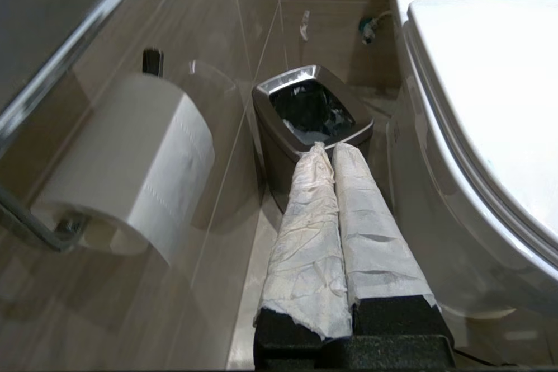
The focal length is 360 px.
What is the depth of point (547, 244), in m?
0.338
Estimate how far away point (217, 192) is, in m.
0.565
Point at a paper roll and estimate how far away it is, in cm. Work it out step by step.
Pixel: (129, 175)
Opposite edges: (94, 248), (179, 89)
Apparent size = √((179 − 94)² + (248 − 89)²) = 180 px
Real size ≈ 10.9 cm
Depth = focal length × real size ÷ apparent size = 360 × 10.9 ÷ 180 = 21.8 cm
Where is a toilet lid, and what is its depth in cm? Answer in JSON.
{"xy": [534, 67], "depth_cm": 46.1}
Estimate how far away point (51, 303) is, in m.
0.255
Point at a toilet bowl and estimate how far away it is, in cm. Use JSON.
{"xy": [520, 136], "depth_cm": 39.8}
